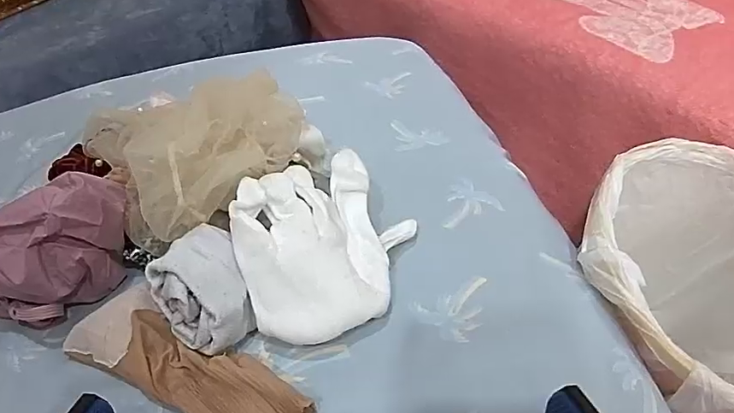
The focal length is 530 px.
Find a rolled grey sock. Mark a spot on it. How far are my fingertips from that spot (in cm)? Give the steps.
Where the fingertips would meet: pixel (330, 380), depth: about 13.1 cm
Rolled grey sock: pixel (196, 295), depth: about 25.4 cm
Forward = object depth - fingertip depth = 25.4 - 13.1 = 12.3 cm
Right of the fingertips: about -6.7 cm
Down from the fingertips: about -0.9 cm
Total distance = sqrt(forward^2 + right^2 + down^2) = sqrt(12.3^2 + (-6.7)^2 + (-0.9)^2) = 14.0 cm
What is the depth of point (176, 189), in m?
0.260
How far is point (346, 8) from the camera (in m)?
0.683
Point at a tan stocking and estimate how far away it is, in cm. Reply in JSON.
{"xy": [217, 393], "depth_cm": 24.1}
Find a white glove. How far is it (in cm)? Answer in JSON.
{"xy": [311, 252], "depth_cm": 26.7}
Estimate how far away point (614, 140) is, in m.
0.440
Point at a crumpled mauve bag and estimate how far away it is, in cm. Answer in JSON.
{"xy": [46, 252], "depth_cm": 25.7}
